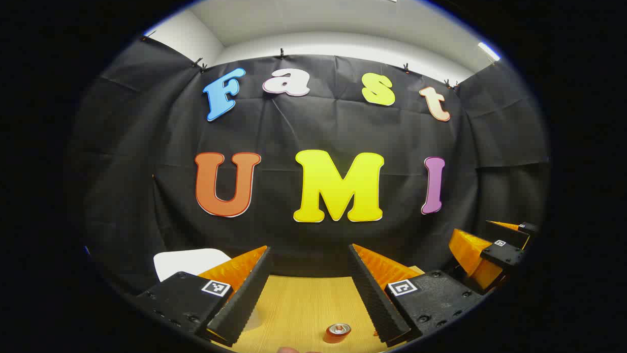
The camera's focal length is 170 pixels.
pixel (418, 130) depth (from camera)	60.8 cm
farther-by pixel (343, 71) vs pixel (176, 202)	12.1 cm
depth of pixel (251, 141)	58.1 cm
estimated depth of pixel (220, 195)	54.4 cm
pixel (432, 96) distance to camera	64.5 cm
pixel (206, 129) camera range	58.2 cm
